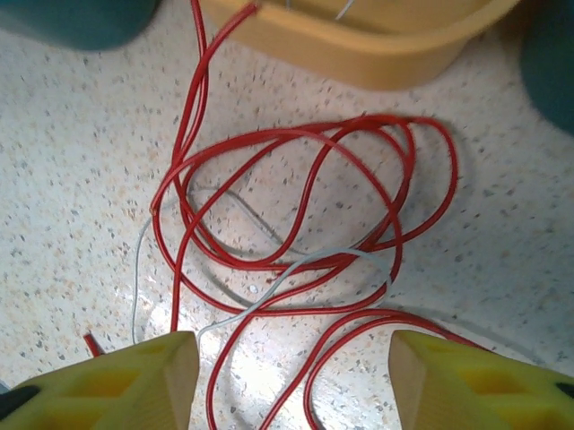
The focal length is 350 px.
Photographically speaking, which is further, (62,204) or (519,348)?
(62,204)

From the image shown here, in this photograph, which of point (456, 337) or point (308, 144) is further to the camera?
point (308, 144)

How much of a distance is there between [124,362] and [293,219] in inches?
4.71

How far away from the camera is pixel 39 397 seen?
6.1cm

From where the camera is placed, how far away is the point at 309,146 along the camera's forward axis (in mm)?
184

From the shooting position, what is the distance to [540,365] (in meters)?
0.158

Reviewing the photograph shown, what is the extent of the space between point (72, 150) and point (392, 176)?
18.5 cm

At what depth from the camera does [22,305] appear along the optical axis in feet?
0.678

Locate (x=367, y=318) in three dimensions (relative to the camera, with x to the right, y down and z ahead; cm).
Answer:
(3.9, 4.9, 17.3)

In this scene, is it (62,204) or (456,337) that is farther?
(62,204)

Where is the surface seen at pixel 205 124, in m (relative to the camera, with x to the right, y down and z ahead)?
(-0.046, -0.052, 0.194)

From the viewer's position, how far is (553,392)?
60mm

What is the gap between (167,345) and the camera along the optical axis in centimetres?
8.1

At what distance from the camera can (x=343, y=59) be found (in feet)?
0.448

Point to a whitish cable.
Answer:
[269,291]

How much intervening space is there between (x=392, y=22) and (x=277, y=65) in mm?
62

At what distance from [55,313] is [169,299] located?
7.3 cm

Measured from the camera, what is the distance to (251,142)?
0.184 m
